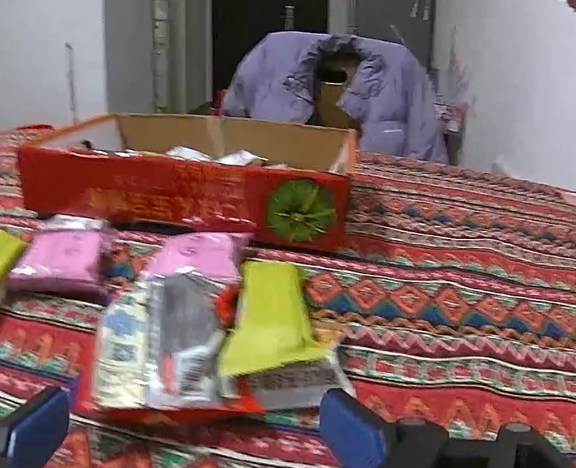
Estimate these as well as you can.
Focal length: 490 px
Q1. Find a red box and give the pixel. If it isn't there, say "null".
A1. (189, 195)

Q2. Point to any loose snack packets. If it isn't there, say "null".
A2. (182, 312)

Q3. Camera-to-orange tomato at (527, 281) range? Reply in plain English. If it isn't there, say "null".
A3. null

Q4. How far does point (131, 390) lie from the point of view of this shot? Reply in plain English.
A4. Around 219 mm.

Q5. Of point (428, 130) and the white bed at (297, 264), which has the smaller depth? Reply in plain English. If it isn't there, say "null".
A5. null

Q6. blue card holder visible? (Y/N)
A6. N

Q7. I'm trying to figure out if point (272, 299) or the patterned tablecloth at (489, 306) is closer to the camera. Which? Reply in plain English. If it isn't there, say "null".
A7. Point (272, 299), I think.

